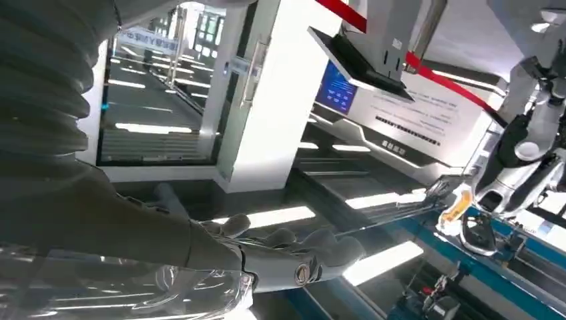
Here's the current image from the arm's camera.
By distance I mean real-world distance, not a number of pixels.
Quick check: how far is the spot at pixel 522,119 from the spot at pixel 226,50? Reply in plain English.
Around 323 centimetres.
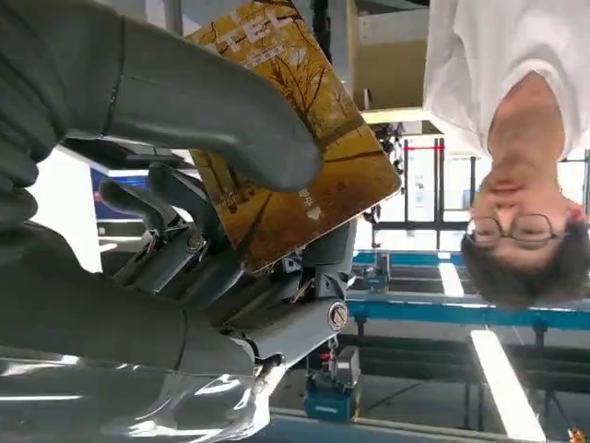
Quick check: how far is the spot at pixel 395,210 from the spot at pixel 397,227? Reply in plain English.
Around 33 centimetres.
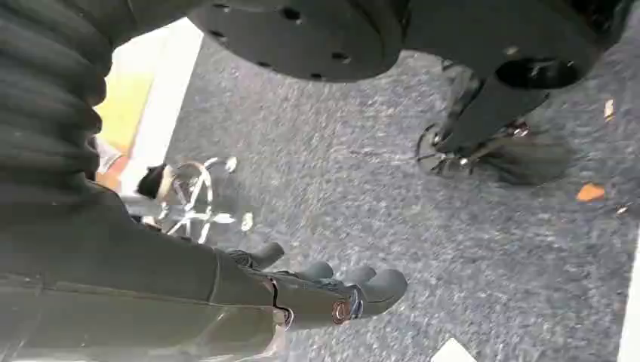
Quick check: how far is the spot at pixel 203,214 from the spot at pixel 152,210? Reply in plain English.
Around 15 centimetres.
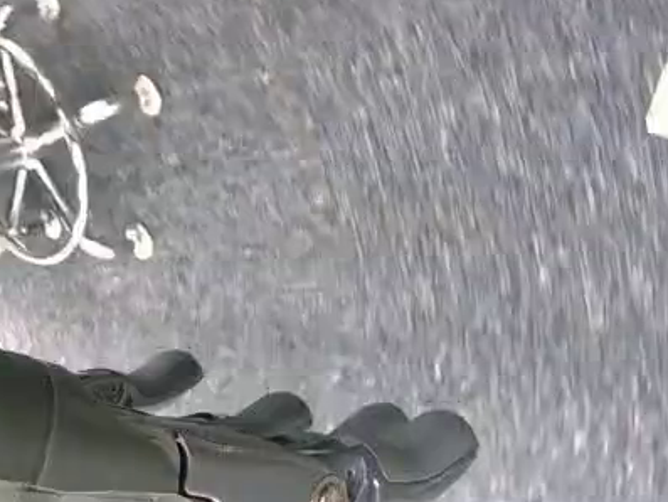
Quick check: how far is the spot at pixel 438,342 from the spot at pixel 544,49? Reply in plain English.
Around 33 centimetres.
